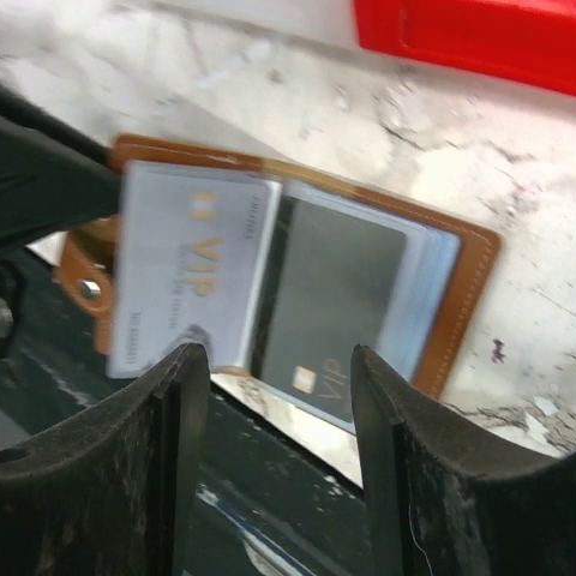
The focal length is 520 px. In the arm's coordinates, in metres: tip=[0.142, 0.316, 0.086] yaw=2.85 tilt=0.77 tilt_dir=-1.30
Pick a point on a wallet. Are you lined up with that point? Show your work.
Wallet: at (85, 258)
Spot straight below the gripper: (358, 304)
Offset right in the image ~ -0.097 m
Offset up in the image ~ 0.018 m
Image right, in the arm's axes = (cos(yaw), sin(yaw)) = (cos(2.85), sin(2.85)) = (-0.958, 0.287)
Image up, in the arm's axes = (-sin(yaw), cos(yaw)) = (-0.287, -0.958)
Move = offset right * image right + offset up * image up = -0.097 * (-0.958, 0.287) + 0.018 * (-0.287, -0.958) = (0.088, -0.045) m
Target = tip + move = (0.142, 0.316) + (0.088, -0.045) = (0.230, 0.271) m
Length of the move = sqrt(0.088**2 + (-0.045)**2) = 0.099 m
Lined up (within 0.02 m)? 0.099 >= 0.02, so no
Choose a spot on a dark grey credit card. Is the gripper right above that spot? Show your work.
Dark grey credit card: at (343, 251)
Spot straight below the gripper: (358, 304)
Offset right in the image ~ -0.006 m
Offset up in the image ~ 0.020 m
Image right, in the arm's axes = (cos(yaw), sin(yaw)) = (cos(2.85), sin(2.85)) = (-0.958, 0.287)
Image up, in the arm's axes = (-sin(yaw), cos(yaw)) = (-0.287, -0.958)
Move = offset right * image right + offset up * image up = -0.006 * (-0.958, 0.287) + 0.020 * (-0.287, -0.958) = (0.000, -0.021) m
Target = tip + move = (0.142, 0.316) + (0.000, -0.021) = (0.142, 0.295) m
Length of the move = sqrt(0.000**2 + (-0.021)**2) = 0.021 m
Lined up (within 0.02 m)? 0.021 >= 0.02, so no
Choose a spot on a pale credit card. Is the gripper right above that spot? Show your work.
Pale credit card: at (198, 210)
Spot straight below the gripper: (358, 304)
Offset right in the image ~ -0.058 m
Offset up in the image ~ 0.036 m
Image right, in the arm's axes = (cos(yaw), sin(yaw)) = (cos(2.85), sin(2.85)) = (-0.958, 0.287)
Image up, in the arm's axes = (-sin(yaw), cos(yaw)) = (-0.287, -0.958)
Move = offset right * image right + offset up * image up = -0.058 * (-0.958, 0.287) + 0.036 * (-0.287, -0.958) = (0.045, -0.051) m
Target = tip + move = (0.142, 0.316) + (0.045, -0.051) = (0.187, 0.265) m
Length of the move = sqrt(0.045**2 + (-0.051)**2) = 0.068 m
Lined up (within 0.02 m)? 0.068 >= 0.02, so no
